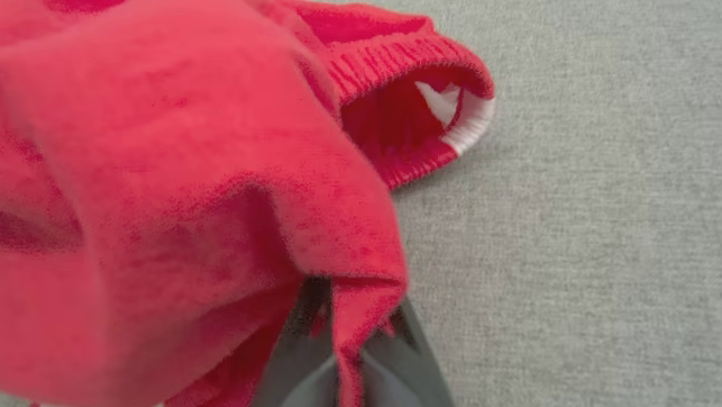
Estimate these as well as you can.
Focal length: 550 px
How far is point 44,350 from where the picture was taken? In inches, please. 4.2 in
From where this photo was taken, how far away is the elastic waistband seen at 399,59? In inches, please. 5.9 in
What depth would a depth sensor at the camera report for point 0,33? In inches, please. 4.4 in
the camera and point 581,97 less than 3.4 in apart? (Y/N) N
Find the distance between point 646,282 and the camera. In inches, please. 5.8 in
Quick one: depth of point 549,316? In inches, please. 5.8 in
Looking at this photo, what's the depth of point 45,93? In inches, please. 3.4 in
